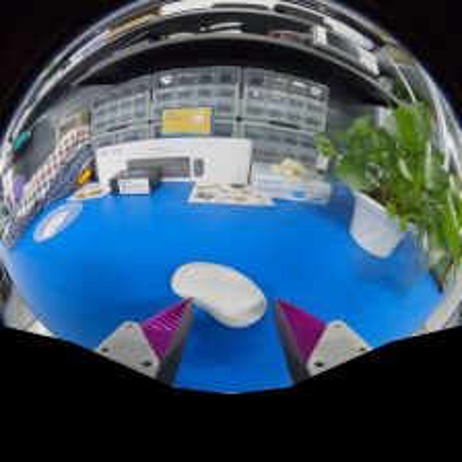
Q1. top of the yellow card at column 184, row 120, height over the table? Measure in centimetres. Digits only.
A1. 22.0

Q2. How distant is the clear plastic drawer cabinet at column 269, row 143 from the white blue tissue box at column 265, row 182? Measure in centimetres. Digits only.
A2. 17.1

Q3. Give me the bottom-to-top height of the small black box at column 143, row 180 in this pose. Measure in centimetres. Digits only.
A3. 5.3

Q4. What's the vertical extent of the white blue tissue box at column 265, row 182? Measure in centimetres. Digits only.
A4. 6.7

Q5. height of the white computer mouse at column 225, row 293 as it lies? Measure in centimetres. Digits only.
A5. 2.9

